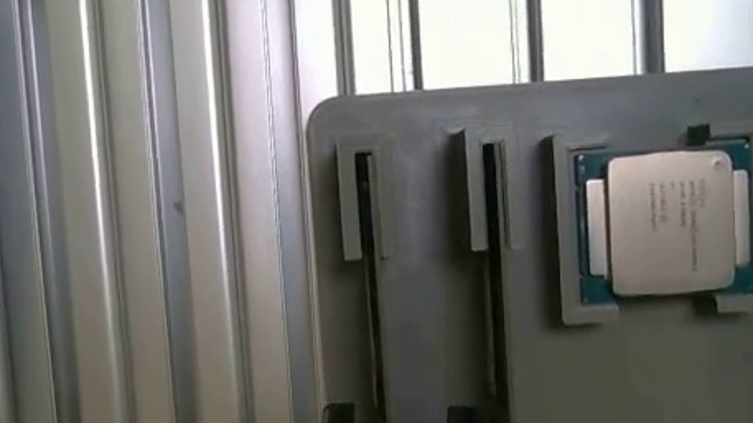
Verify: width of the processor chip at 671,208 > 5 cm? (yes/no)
No

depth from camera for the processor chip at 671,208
About 192 mm.

